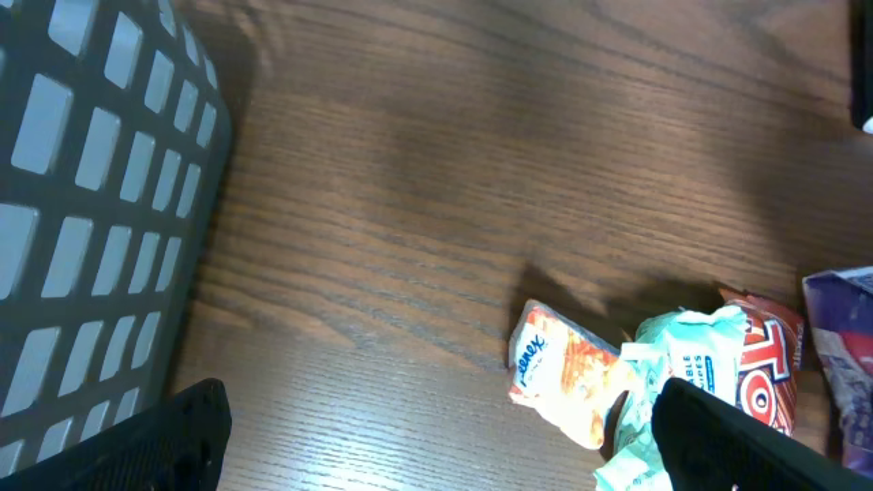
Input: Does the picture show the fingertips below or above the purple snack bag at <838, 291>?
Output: below
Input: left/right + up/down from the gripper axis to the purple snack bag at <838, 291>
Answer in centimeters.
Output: 21.8cm right, 5.5cm down
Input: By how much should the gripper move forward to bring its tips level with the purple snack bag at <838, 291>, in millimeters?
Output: 135mm
